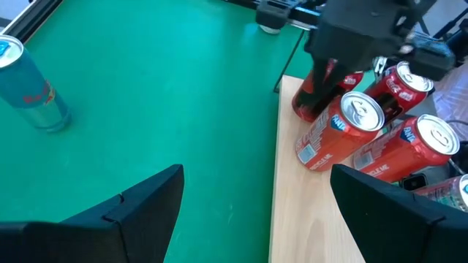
lateral correction for the red cola can seen at (420, 145): Right.
required lateral move for the silver lid seen at (363, 112): Right.
fingers to the silver lid seen at (363, 112) forward along the tool axis: 170 millimetres.
